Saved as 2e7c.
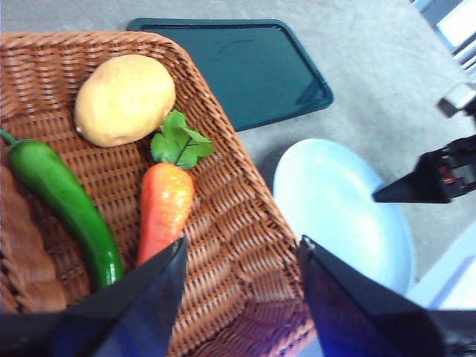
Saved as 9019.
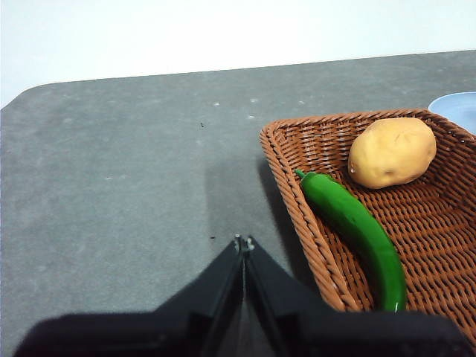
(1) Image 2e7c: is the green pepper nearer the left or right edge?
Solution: Left.
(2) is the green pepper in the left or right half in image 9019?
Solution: Right.
